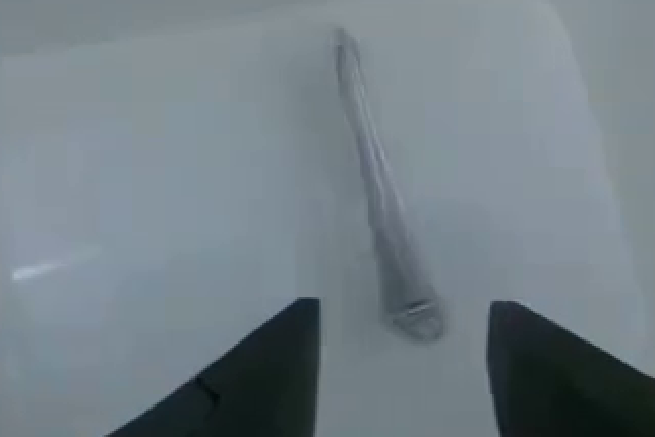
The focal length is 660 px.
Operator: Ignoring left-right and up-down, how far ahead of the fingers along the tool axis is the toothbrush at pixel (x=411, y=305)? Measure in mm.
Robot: 53 millimeters
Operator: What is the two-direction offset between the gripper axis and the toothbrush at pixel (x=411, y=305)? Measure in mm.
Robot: right by 3 millimeters, down by 26 millimeters
